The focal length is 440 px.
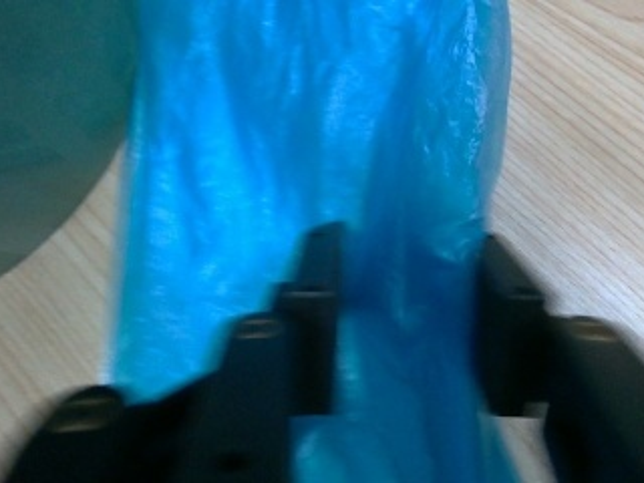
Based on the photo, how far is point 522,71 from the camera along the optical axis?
0.405ft

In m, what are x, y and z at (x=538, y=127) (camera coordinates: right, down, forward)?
(0.061, -0.032, 0.119)

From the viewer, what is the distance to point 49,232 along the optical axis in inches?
4.75

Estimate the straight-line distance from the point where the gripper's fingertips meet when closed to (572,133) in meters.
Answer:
0.065

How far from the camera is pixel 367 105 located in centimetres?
10.8

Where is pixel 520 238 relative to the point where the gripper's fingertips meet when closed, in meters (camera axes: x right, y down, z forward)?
(0.035, -0.007, 0.000)

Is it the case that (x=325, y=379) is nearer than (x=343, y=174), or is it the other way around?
(x=325, y=379)

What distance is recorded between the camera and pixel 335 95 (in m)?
0.110

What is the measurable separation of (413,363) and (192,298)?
4.9 centimetres

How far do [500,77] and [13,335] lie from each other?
148mm

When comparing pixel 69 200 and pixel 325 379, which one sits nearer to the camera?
pixel 325 379

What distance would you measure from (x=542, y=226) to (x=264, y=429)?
9.2cm

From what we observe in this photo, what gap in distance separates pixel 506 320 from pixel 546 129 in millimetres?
72

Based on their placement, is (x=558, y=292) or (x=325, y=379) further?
(x=558, y=292)

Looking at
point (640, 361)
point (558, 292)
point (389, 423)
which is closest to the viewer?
point (640, 361)

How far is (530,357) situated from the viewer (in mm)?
73

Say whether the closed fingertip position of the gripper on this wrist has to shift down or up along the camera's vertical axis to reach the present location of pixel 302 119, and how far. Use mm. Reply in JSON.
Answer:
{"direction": "up", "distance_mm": 37}

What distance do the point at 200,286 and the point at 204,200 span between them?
0.020 meters

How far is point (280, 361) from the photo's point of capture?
0.207 feet

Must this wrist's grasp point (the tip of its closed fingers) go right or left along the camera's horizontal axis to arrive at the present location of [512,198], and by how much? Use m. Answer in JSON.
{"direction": "right", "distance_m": 0.034}

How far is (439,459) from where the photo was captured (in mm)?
83

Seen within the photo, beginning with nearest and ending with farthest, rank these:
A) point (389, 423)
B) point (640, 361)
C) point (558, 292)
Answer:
point (640, 361) → point (389, 423) → point (558, 292)

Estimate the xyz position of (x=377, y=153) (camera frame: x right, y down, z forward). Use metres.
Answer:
(0.013, -0.021, 0.102)

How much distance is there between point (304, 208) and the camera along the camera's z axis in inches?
4.01

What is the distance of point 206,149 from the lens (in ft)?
0.354

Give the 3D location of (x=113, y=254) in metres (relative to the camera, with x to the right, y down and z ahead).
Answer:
(-0.051, 0.003, 0.112)

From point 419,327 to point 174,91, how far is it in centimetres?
8.2
